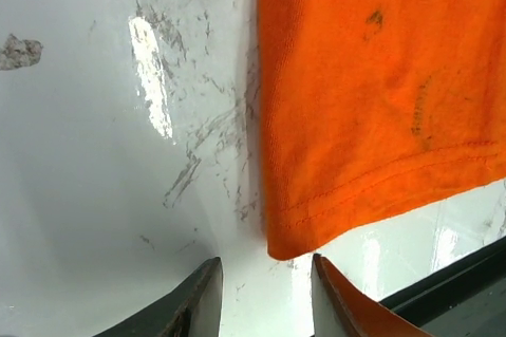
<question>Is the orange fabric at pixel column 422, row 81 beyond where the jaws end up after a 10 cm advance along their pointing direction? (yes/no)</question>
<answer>no</answer>
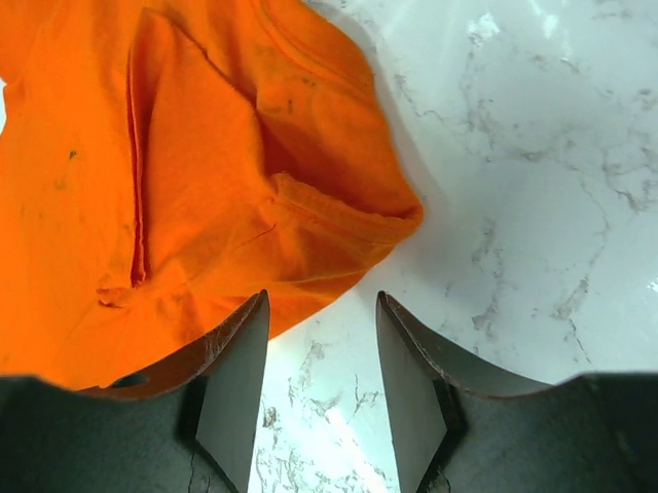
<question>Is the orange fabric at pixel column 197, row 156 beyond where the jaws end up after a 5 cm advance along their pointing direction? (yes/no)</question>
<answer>yes</answer>
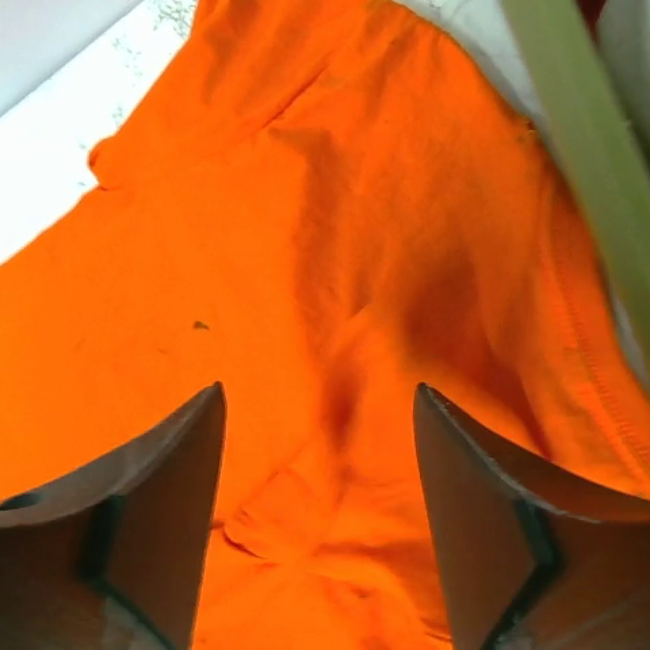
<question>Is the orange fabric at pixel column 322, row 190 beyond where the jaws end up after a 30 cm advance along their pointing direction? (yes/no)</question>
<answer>no</answer>
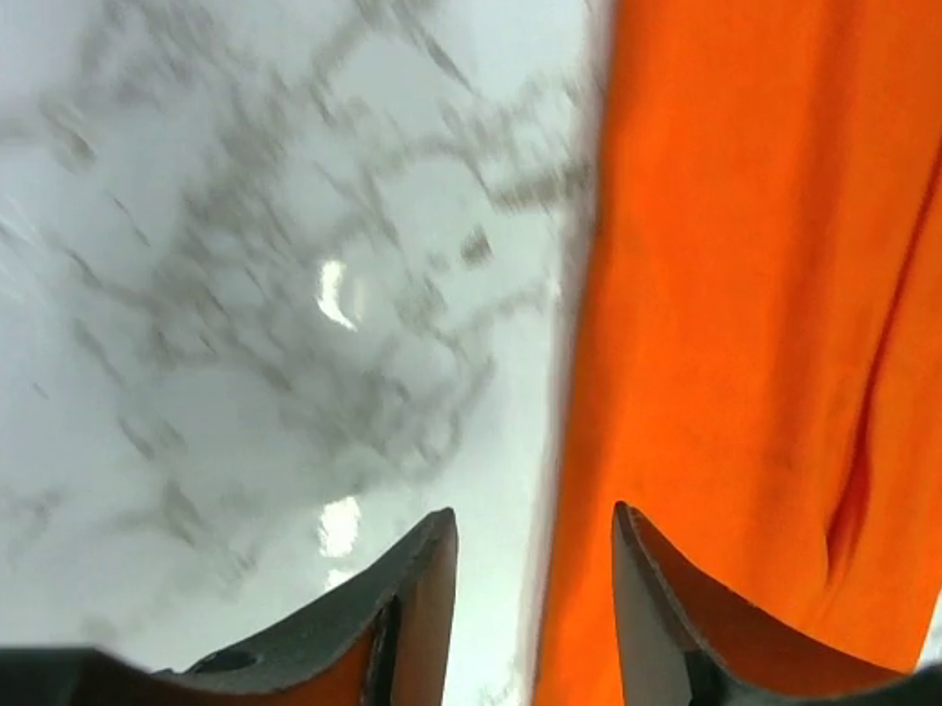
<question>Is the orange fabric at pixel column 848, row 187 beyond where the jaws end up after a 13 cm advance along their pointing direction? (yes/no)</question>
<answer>no</answer>
